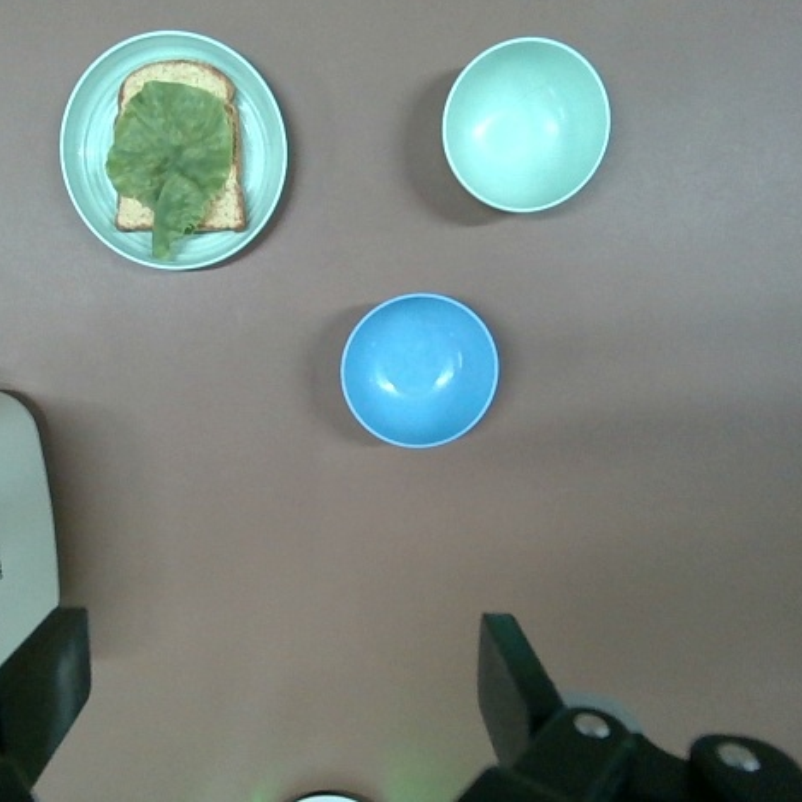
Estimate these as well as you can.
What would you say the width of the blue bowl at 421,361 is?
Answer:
13.7 cm
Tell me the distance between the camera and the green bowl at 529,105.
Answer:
56.8 cm
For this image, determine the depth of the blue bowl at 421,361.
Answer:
61.0 cm
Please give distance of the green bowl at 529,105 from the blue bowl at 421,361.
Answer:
24.0 cm
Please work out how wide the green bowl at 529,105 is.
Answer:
13.5 cm
